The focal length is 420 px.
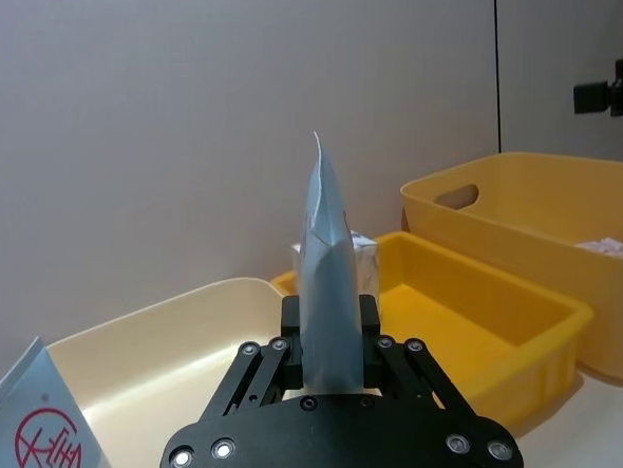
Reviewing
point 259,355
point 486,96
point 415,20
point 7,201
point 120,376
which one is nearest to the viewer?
point 259,355

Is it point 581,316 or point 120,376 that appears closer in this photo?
point 581,316

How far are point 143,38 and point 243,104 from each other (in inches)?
4.06

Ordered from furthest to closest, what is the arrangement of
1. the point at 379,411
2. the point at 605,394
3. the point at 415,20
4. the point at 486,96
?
the point at 486,96, the point at 415,20, the point at 605,394, the point at 379,411

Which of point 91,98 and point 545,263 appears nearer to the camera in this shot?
point 545,263

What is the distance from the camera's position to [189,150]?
0.400 m

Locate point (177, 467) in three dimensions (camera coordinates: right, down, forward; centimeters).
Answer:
(-3.3, 5.8, 10.3)

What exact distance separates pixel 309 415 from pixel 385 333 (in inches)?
13.22

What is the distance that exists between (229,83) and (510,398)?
14.03 inches

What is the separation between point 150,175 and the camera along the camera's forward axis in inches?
15.38

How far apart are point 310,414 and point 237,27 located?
37.1 centimetres

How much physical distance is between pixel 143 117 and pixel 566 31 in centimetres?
57.1

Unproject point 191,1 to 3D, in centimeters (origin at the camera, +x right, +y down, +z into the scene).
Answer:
(-10.6, -20.6, 36.5)

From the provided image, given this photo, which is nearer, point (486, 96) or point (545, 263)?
point (545, 263)

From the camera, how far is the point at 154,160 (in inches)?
15.29

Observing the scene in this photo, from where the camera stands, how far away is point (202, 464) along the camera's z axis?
0.103 metres

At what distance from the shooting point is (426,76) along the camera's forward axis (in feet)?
1.617

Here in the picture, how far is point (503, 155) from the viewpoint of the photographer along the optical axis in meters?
0.565

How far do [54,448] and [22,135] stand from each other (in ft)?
0.872

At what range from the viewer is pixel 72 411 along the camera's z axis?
7.92 inches

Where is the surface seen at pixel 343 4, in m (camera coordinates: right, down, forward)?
(0.033, -0.237, 0.425)

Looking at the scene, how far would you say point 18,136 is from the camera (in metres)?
0.338

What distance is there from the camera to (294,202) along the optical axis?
46.2cm
